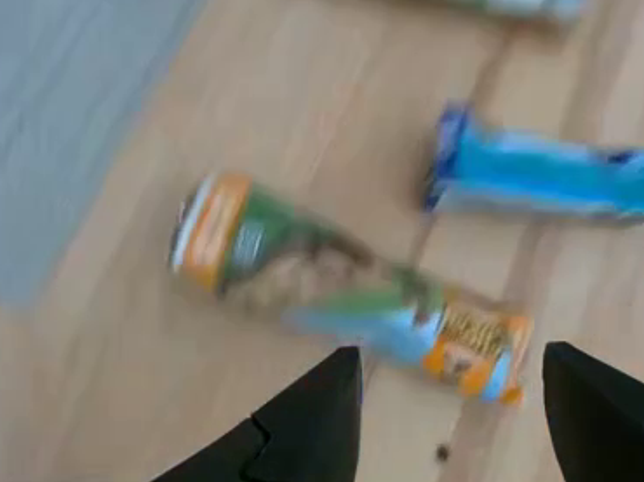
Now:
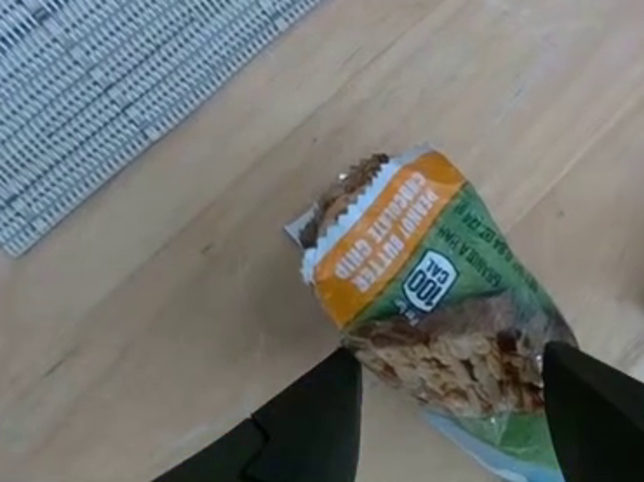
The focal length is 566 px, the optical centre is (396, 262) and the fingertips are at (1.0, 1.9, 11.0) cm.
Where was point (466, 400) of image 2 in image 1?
[300, 293]
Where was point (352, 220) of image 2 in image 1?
[191, 227]
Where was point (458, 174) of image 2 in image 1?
[247, 181]
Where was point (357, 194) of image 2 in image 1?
[189, 212]
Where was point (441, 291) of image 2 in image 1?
[257, 244]
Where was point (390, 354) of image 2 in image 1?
[245, 289]
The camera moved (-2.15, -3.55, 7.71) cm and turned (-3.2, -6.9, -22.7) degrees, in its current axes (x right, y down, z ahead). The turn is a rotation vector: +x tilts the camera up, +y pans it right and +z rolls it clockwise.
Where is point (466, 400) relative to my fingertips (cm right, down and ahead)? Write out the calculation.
Match in image 1: (300, 293)
Lens distortion: small
With the camera's turn undone = (300, 293) rotated by (3.2, 6.9, 22.7) degrees = (369, 236)
Disparity in y = 236 - 400 = -164 px
Pixels from centre = 236 - 262 = -26 px
Depth = (focal length * move down - pixels from centre * move ahead) / disparity = (566 * (-3.55) - (-26) * 7.71) / (-164) = (-2009.3 - (-200.46)) / (-164) = -1808.84 / (-164) = 11.0 cm
Right of the camera = (x - centre x) * depth / focal length = (466 - 396) * 11.0 / 566 = 1.4 cm
Down from the camera = (y - centre y) * depth / focal length = (400 - 262) * 11.0 / 566 = 2.7 cm
Offset = (right, down, depth) - fingertips = (1.4, 2.7, 11.0) - (1.0, 1.9, 11.0) = (0.4, 0.8, 0.0) cm
Between the fingers? yes
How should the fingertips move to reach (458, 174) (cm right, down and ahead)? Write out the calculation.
Match in image 1: (247, 181)
Lens distortion: small
With the camera's turn undone = (247, 181) rotated by (3.2, 6.9, 22.7) degrees = (363, 113)
Disparity in x = 363 - 458 = -95 px
Pixels from centre = 363 - 396 = -33 px
Depth = (focal length * move right - pixels from centre * move ahead) / disparity = (566 * (-2.15) - (-33) * 7.71) / (-95) = (-1216.9 - (-254.43)) / (-95) = -962.47 / (-95) = 10.1 cm
Right of the camera = (x - centre x) * depth / focal length = (458 - 396) * 10.1 / 566 = 1.1 cm
Down from the camera = (y - centre y) * depth / focal length = (174 - 262) * 10.1 / 566 = -1.6 cm
Offset = (right, down, depth) - fingertips = (1.1, -1.6, 10.1) - (1.0, 1.9, 11.0) = (0.1, -3.5, -0.9) cm
Between the fingers? no
